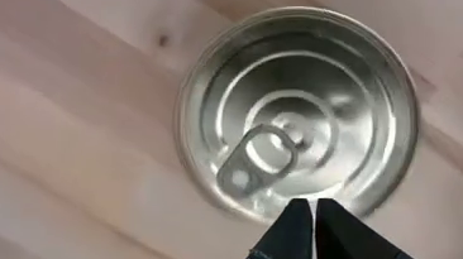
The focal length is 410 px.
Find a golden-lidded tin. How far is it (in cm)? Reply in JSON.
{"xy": [299, 111], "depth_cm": 16.7}
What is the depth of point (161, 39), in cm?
17.2
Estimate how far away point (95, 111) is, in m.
0.187
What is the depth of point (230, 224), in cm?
20.7
